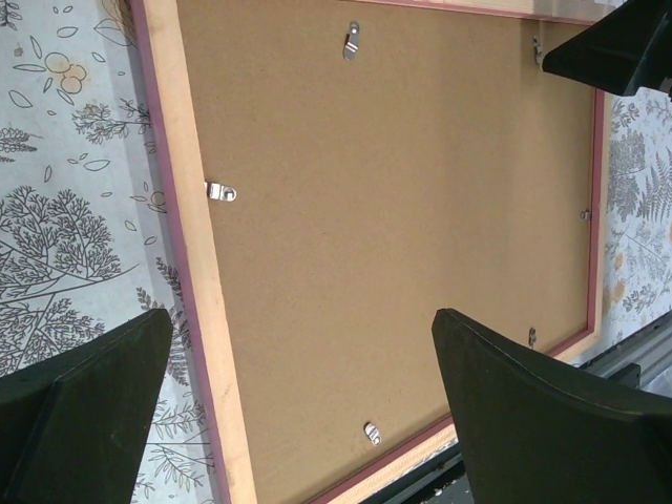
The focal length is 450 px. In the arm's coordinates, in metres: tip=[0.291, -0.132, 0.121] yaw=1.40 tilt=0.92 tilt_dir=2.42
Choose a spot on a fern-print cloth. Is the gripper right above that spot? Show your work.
Fern-print cloth: at (19, 259)
Spot straight below the gripper: (196, 273)
Offset right in the picture ≈ -0.076 m
Offset up in the picture ≈ 0.010 m
Picture right, in the arm's axes = (cos(yaw), sin(yaw)) = (cos(1.40), sin(1.40)) = (0.170, 0.985)
Picture up, in the arm's axes = (-sin(yaw), cos(yaw)) = (-0.985, 0.170)
Move = offset right × picture right + offset up × picture up = -0.076 × (0.170, 0.985) + 0.010 × (-0.985, 0.170) = (-0.023, -0.073) m
New position = tip + move = (0.291, -0.132) + (-0.023, -0.073) = (0.268, -0.205) m
Distance to move = √((-0.023)² + (-0.073)²) = 0.077 m
Lined up (within 0.02 m)? 0.077 ≥ 0.02, so no
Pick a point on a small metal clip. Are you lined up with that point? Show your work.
Small metal clip: at (350, 49)
Spot straight below the gripper: (196, 273)
Offset right in the picture ≈ 0.099 m
Offset up in the picture ≈ 0.128 m
Picture right, in the arm's axes = (cos(yaw), sin(yaw)) = (cos(1.40), sin(1.40)) = (0.170, 0.985)
Picture up, in the arm's axes = (-sin(yaw), cos(yaw)) = (-0.985, 0.170)
Move = offset right × picture right + offset up × picture up = 0.099 × (0.170, 0.985) + 0.128 × (-0.985, 0.170) = (-0.109, 0.119) m
New position = tip + move = (0.291, -0.132) + (-0.109, 0.119) = (0.182, -0.013) m
Distance to move = √((-0.109)² + 0.119²) = 0.161 m
Lined up (within 0.02 m)? 0.161 ≥ 0.02, so no
